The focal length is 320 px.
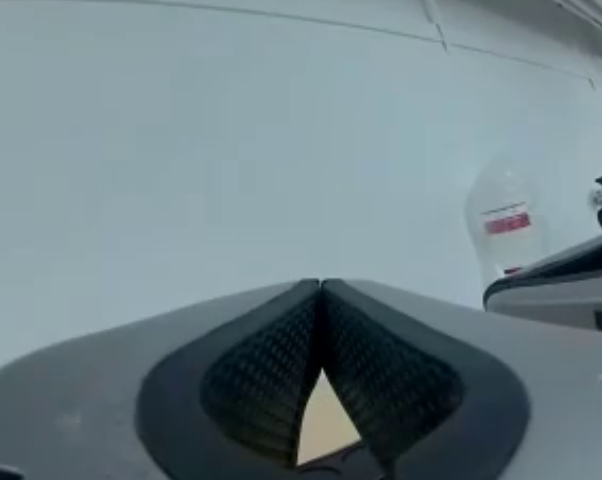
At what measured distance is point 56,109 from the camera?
2.525 ft

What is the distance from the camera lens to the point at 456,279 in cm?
126.0

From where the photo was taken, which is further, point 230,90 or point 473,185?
point 473,185

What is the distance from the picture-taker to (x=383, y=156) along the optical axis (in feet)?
3.93

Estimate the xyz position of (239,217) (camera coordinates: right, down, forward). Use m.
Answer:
(-0.184, -0.062, 0.971)

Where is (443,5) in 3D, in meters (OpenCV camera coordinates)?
(0.939, -1.432, 1.551)

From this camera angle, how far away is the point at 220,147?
963mm

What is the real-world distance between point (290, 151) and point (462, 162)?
2.788 feet

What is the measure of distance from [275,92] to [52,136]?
29.21 inches

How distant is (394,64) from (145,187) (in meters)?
1.19

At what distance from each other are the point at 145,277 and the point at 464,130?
4.845ft

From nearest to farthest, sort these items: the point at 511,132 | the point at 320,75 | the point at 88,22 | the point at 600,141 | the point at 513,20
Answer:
the point at 88,22, the point at 320,75, the point at 511,132, the point at 513,20, the point at 600,141

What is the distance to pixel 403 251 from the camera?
3.874ft

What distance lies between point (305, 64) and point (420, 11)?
38.46 inches

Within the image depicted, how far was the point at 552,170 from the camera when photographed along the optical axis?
5.536 ft

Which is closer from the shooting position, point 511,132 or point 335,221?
point 335,221

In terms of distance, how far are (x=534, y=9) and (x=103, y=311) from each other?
13.160ft

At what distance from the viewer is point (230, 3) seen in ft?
3.32

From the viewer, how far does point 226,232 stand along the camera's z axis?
3.131 ft

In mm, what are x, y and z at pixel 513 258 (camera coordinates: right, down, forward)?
(838, 120, 1192)

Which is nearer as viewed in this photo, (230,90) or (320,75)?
(230,90)

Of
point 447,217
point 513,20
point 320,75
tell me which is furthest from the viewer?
point 513,20

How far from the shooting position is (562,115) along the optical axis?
190.1cm
